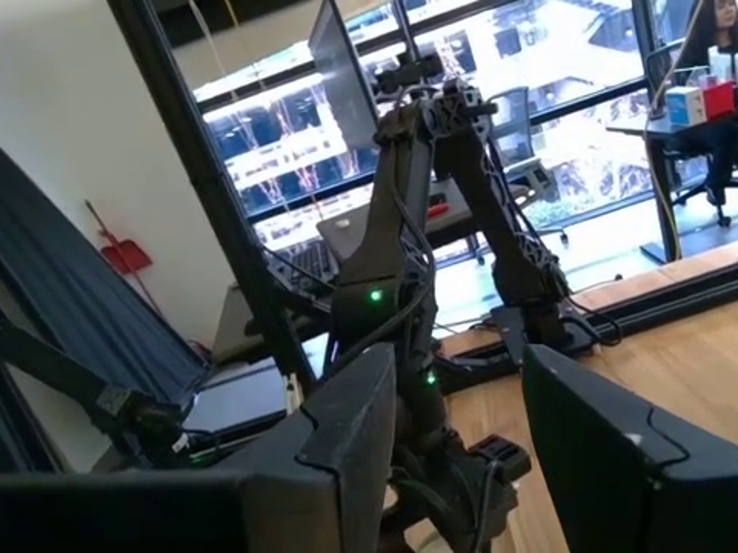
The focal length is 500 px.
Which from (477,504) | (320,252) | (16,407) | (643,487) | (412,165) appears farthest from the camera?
(16,407)

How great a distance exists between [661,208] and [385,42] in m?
2.158

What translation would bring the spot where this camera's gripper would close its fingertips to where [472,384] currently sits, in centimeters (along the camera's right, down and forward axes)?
(13.7, 14.7, 63.9)

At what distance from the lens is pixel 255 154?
3.774 meters

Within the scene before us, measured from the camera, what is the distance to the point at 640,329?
0.705 m

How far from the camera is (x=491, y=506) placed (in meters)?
0.360

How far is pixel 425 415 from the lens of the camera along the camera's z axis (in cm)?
38.4

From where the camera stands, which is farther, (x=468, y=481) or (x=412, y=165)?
(x=412, y=165)

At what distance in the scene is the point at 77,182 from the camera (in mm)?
3675

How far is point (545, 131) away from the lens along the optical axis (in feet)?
11.694

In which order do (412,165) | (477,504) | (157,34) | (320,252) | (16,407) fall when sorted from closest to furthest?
1. (477,504)
2. (412,165)
3. (157,34)
4. (320,252)
5. (16,407)

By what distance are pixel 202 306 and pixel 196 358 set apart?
15.76 inches

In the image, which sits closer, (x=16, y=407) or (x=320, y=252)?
(x=320, y=252)

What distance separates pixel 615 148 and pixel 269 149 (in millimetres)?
2560

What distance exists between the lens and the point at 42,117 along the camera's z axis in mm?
3550

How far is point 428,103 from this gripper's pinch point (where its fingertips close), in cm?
42.0

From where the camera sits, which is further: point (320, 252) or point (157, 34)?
point (320, 252)

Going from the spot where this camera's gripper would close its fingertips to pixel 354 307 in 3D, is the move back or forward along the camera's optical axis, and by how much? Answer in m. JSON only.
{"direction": "forward", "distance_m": 0.284}

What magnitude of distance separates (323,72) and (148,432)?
105.9 centimetres

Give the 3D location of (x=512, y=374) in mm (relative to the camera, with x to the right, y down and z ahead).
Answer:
(218, 147, 730)

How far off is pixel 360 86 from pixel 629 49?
10.232ft

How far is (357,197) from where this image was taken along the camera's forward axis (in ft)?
12.370

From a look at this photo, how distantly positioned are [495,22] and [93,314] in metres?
3.191

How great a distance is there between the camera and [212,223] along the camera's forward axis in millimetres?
705

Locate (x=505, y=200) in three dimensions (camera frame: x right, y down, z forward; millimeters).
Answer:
(169, -94, 600)

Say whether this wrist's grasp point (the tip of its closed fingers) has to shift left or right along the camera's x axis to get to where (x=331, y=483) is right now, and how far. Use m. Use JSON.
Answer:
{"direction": "left", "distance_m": 0.026}

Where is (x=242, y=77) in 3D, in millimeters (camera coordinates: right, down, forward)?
(-872, -1389, 3565)
